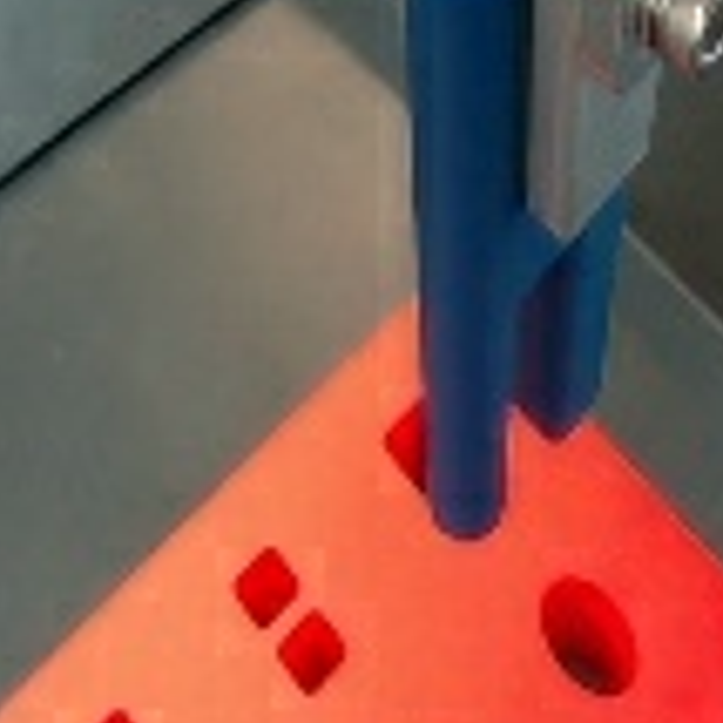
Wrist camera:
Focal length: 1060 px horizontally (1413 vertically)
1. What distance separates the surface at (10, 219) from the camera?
0.511 meters
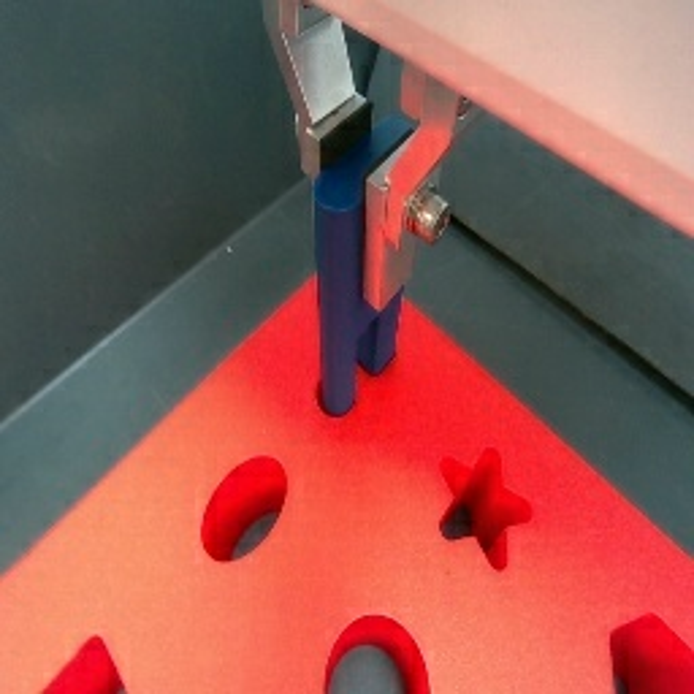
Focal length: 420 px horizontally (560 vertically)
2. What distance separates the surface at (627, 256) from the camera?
0.249 meters
